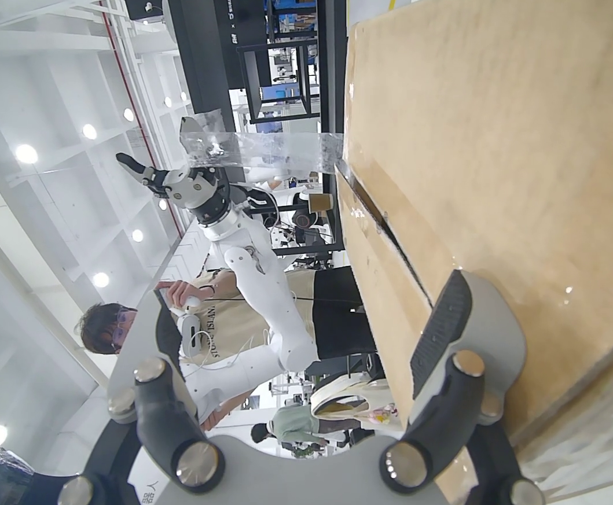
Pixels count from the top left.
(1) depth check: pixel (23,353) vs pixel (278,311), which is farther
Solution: Farther: pixel (23,353)
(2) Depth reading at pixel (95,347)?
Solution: Roughly 38.8 inches from the viewpoint.
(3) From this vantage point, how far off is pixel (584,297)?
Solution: The camera is 2.4 inches from pixel (584,297).
